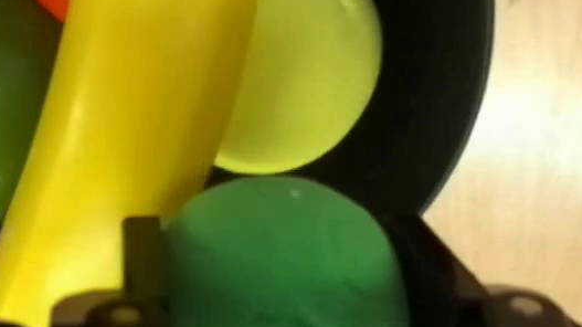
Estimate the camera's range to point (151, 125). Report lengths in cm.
Estimated at 16.6 centimetres.

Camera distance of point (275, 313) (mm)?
I'd estimate 141 millimetres.

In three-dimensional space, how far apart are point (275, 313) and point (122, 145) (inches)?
I get 2.0 inches.

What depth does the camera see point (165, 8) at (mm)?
Close to 162 millimetres.

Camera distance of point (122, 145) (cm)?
The depth is 16.5 centimetres.

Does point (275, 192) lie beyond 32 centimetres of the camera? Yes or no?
no

